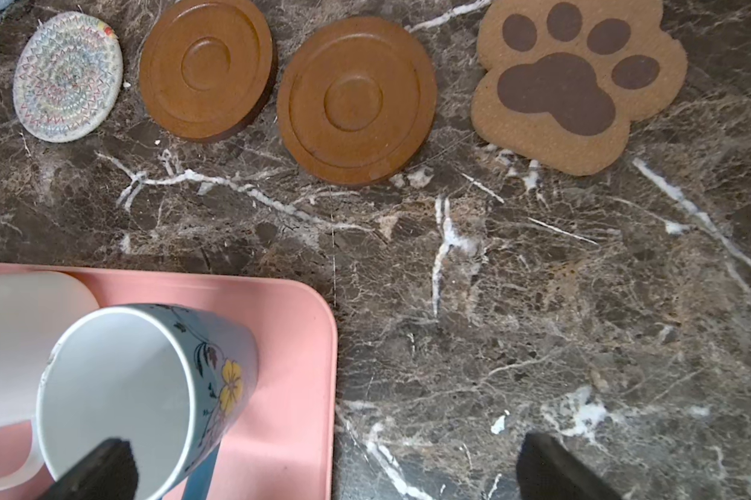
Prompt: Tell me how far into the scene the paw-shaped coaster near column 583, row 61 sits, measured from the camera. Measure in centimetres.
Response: ~24.7 centimetres.

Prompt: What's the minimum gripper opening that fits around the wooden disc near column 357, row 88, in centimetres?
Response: ~10.7 centimetres.

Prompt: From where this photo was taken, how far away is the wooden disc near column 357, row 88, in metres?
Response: ~0.277 metres.

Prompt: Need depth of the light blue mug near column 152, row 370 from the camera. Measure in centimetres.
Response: ~24.4 centimetres.

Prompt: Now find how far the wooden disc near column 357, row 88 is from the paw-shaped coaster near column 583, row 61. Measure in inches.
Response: ~5.5 inches.

